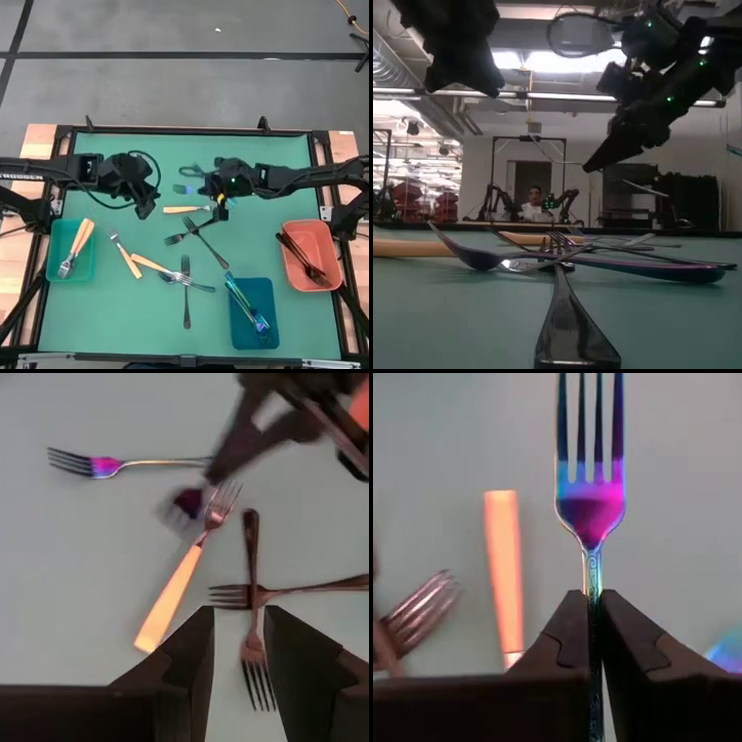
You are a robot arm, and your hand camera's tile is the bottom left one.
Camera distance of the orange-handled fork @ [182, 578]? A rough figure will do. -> 306 millimetres
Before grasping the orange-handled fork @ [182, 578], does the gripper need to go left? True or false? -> true
